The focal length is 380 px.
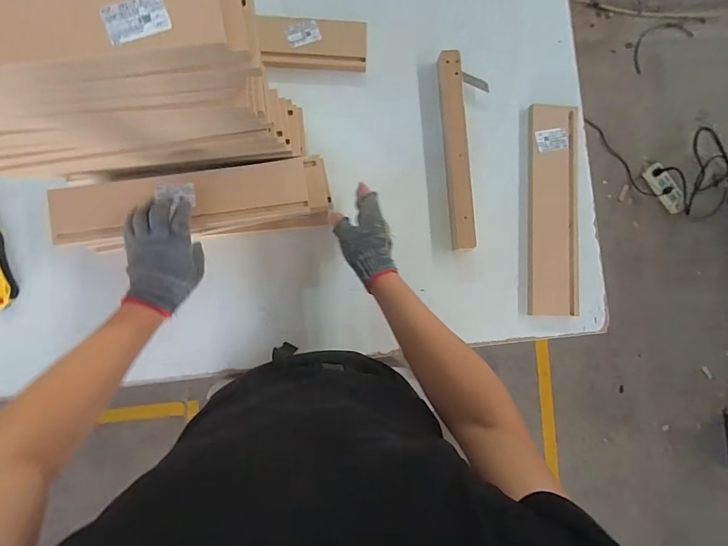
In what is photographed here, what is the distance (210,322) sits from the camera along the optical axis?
2.198 feet

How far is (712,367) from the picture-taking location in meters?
1.641

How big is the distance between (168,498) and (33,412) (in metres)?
0.156

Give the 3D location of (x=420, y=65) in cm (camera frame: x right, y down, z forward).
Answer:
(10.4, -38.6, 71.0)

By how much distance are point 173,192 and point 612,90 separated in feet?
6.048

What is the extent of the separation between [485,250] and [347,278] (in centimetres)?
26.7

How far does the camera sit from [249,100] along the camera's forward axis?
0.476 meters

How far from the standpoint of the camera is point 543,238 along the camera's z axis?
2.306 ft

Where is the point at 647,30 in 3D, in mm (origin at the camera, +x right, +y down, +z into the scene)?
(1227, -1050, 1654)

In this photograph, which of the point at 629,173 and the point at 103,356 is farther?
the point at 629,173

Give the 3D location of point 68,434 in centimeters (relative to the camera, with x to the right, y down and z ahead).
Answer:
(-31.1, 17.0, 40.3)

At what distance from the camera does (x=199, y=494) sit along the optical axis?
41.9cm

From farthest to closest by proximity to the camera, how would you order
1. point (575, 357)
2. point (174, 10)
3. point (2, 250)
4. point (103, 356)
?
point (575, 357)
point (2, 250)
point (103, 356)
point (174, 10)

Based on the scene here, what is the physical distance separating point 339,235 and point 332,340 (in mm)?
217

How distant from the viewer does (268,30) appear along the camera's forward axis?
0.679m

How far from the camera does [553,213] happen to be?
0.707m

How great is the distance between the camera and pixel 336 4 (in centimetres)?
71.9

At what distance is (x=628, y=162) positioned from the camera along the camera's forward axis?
1649 mm

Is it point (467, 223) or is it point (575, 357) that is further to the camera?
point (575, 357)

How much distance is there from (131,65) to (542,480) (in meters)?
0.595

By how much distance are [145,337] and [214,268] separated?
17.5cm

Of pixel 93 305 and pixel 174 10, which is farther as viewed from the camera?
pixel 93 305

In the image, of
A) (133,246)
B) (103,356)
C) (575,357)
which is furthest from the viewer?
(575,357)
